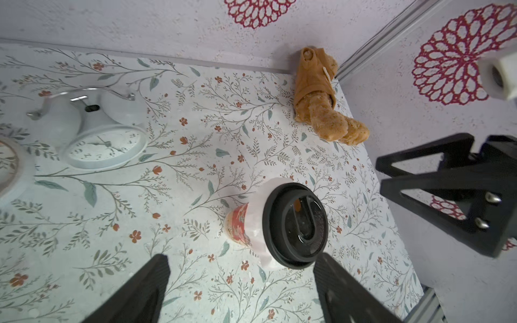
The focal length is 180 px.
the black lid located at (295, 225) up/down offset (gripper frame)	Down 6.2 cm
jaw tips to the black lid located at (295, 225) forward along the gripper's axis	8.4 cm
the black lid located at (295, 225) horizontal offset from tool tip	Right 5.4 cm
